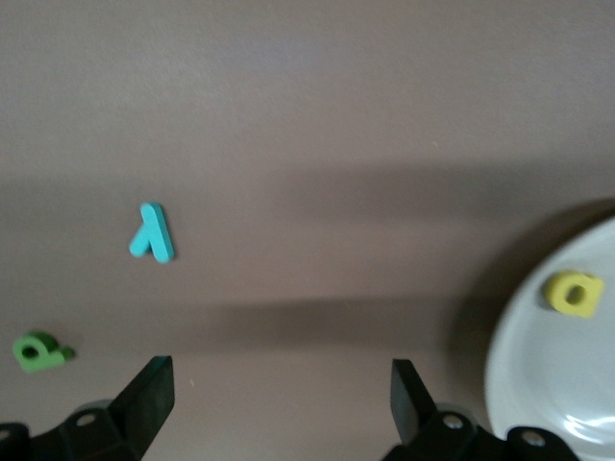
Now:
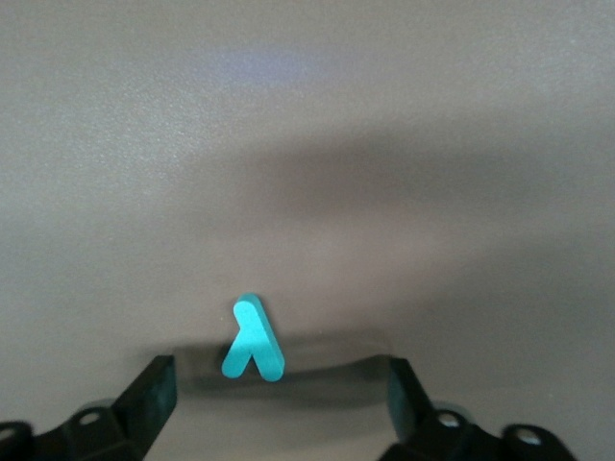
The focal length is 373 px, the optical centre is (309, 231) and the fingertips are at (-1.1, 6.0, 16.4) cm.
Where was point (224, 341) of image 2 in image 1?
[131, 229]
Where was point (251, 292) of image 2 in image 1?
[155, 201]
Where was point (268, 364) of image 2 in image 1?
[160, 251]
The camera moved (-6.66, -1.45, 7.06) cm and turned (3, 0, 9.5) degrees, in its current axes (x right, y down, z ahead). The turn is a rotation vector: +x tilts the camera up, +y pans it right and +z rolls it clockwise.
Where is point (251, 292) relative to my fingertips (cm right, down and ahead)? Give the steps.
Match in image 1: (155, 201)
Lens distortion: small
Without the rotation = (155, 201) rotated by (-3, 0, -9.5) degrees = (154, 246)
Shift in x = 154 - 251 = -97 px
Pixels from centre = 154 - 309 = -155 px
Depth = (focal length * move right - pixels from centre * move ahead) / shift = (373 * (-6.66) - (-155) * 7.06) / (-97) = (-2484.18 - (-1094.3)) / (-97) = -1389.88 / (-97) = 14.3 cm
Right of the camera = (x - centre x) * depth / focal length = (251 - 309) * 14.3 / 373 = -2.2 cm
Down from the camera = (y - centre y) * depth / focal length = (292 - 231) * 14.3 / 373 = 2.3 cm
Offset = (right, down, depth) - fingertips = (-2.2, 2.3, 14.3) - (-1.1, 6.0, 16.4) = (-1.1, -3.7, -2.1) cm
Would closing now pinch that exact spot? no
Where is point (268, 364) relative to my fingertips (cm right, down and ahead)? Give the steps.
Match in image 1: (160, 251)
Lens distortion: small
Without the rotation = (160, 251) rotated by (-3, 0, -9.5) degrees = (166, 295)
Shift in x = 166 - 268 = -102 px
Pixels from centre = 166 - 309 = -143 px
Depth = (focal length * move right - pixels from centre * move ahead) / shift = (373 * (-6.66) - (-143) * 7.06) / (-102) = (-2484.18 - (-1009.58)) / (-102) = -1474.6 / (-102) = 14.5 cm
Right of the camera = (x - centre x) * depth / focal length = (268 - 309) * 14.5 / 373 = -1.6 cm
Down from the camera = (y - centre y) * depth / focal length = (364 - 231) * 14.5 / 373 = 5.2 cm
Offset = (right, down, depth) - fingertips = (-1.6, 5.2, 14.5) - (-1.1, 6.0, 16.4) = (-0.5, -0.8, -1.9) cm
Would closing now pinch that exact spot? maybe
